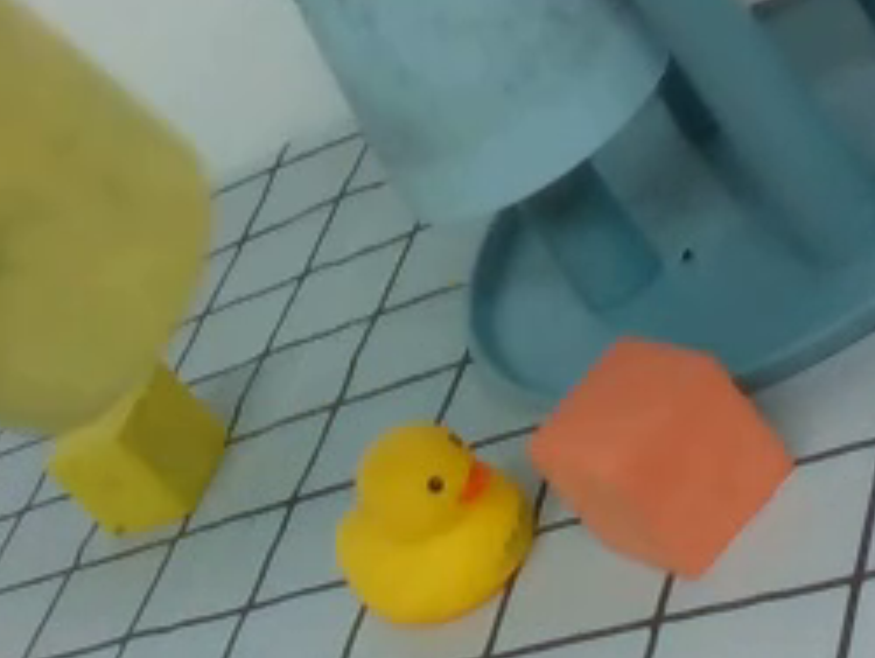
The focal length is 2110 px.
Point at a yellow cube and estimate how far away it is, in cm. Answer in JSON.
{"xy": [138, 467], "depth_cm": 63.1}
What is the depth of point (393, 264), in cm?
66.5
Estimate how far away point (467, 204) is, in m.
0.492
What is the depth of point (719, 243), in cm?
51.5
